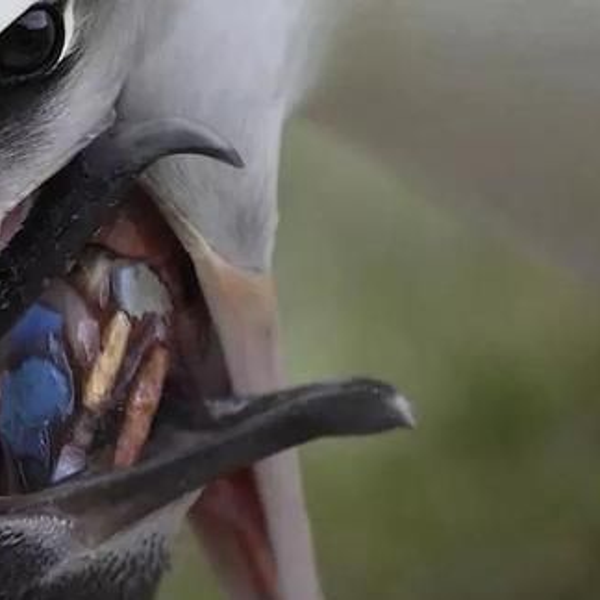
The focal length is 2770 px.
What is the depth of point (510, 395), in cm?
62.7
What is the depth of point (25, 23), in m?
0.464
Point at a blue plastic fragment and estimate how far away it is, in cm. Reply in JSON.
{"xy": [34, 397], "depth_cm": 51.2}
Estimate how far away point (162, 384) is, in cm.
52.5
